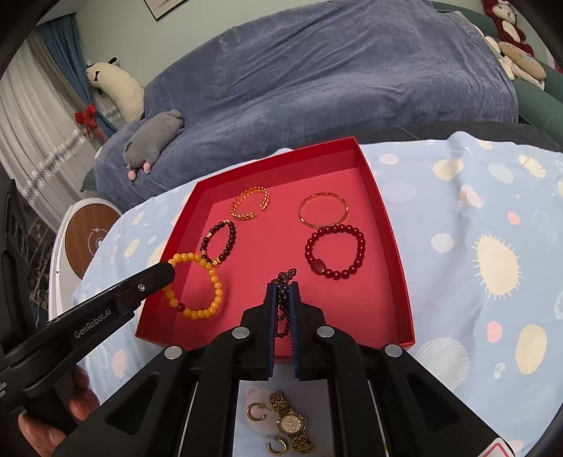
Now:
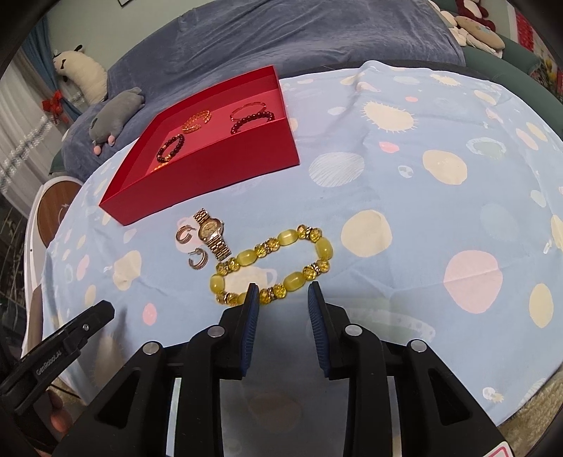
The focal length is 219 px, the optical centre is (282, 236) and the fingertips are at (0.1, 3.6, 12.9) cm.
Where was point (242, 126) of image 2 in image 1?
[319, 244]
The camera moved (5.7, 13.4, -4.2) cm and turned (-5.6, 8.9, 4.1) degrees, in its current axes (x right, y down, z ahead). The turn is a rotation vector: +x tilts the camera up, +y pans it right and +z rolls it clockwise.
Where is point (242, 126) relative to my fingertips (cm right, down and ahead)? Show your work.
Match in image 1: (319, 244)
Lens distortion: too large to triangulate
Depth by eye ~ 26.9 cm
Right of the camera ~ -5.5 cm
Down from the camera ~ -15.1 cm
Offset = (right, down, depth) - fingertips = (-5.5, -15.1, 26.9) - (0.1, 3.6, 12.9) = (-5.6, -18.7, 14.0) cm
If I closed now, would that point be between the fingertips? no
